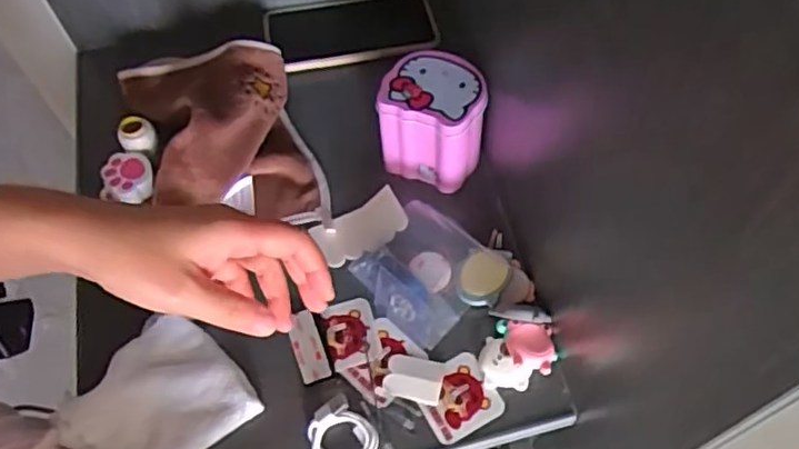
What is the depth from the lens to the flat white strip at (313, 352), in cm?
51.9
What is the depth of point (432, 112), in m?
0.543
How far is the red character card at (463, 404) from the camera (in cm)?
51.2
